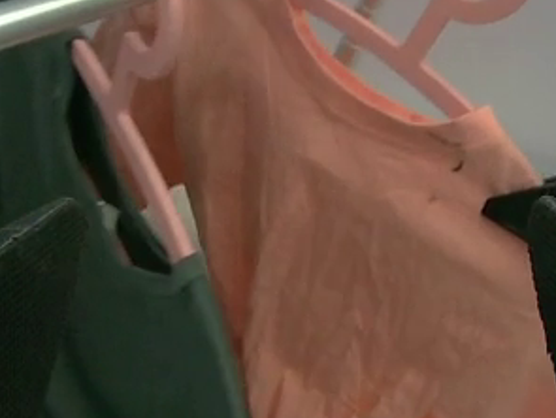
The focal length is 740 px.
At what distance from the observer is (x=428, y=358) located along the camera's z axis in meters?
0.54

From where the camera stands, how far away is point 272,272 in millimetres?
587

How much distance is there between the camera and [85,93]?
464mm

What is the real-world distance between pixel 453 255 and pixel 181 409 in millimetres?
195

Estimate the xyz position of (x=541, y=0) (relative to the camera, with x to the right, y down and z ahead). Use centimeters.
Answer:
(30.8, -24.2, 81.4)

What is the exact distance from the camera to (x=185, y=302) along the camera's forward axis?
0.40 metres

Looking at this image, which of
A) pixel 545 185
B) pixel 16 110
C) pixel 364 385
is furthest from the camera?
pixel 364 385

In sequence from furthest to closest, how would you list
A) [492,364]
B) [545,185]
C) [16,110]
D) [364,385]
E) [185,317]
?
[364,385], [16,110], [492,364], [545,185], [185,317]

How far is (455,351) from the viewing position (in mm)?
519

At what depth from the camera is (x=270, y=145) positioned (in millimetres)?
548

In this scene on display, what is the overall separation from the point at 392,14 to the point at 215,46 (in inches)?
12.91

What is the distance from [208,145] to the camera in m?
0.60

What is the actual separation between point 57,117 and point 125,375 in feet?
0.56

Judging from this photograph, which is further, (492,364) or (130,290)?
(492,364)

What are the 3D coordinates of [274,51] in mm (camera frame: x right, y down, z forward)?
(-2, -114, 526)

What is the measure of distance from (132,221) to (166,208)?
35 mm

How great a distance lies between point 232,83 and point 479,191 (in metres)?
0.21

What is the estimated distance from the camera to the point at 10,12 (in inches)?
12.59

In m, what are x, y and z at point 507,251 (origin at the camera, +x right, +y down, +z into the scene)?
(0.148, 0.027, 0.466)

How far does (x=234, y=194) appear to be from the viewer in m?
0.60

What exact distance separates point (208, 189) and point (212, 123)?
0.06m

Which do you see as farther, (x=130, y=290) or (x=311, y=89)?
(x=311, y=89)
